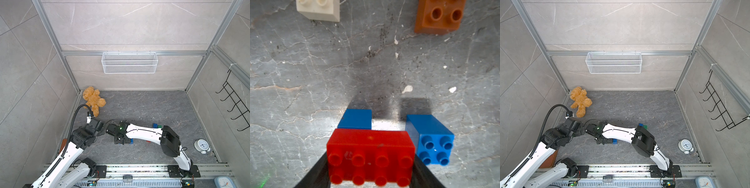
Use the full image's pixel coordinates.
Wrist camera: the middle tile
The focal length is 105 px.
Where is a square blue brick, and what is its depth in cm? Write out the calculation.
Pixel: (435, 146)
Endpoints: (430, 164), (431, 115)
Apparent span = √((431 − 430)² + (164 − 115)²) = 49 px
Real span ≈ 4.9 cm
Distance = focal length × real span ÷ apparent span = 105 × 4.9 ÷ 49 = 10.5 cm
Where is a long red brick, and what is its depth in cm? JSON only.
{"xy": [370, 156], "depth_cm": 7.7}
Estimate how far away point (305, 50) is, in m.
0.116
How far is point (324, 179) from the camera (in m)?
0.080
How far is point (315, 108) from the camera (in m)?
0.133
